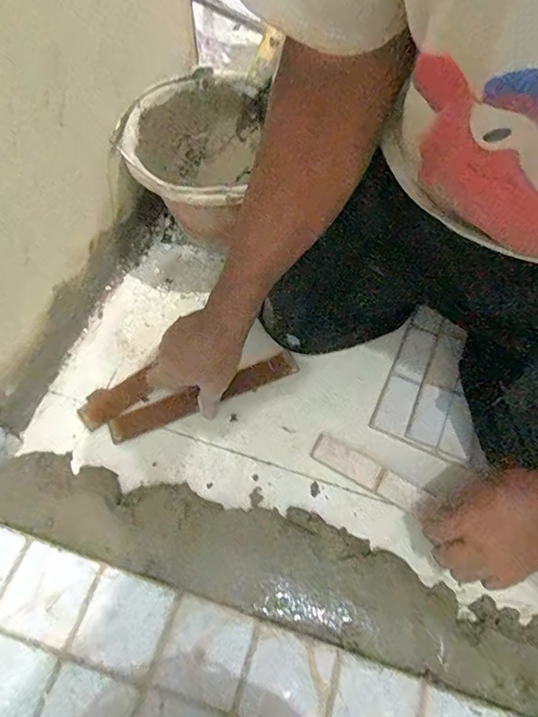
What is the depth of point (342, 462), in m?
0.538
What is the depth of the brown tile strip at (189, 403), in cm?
57.5
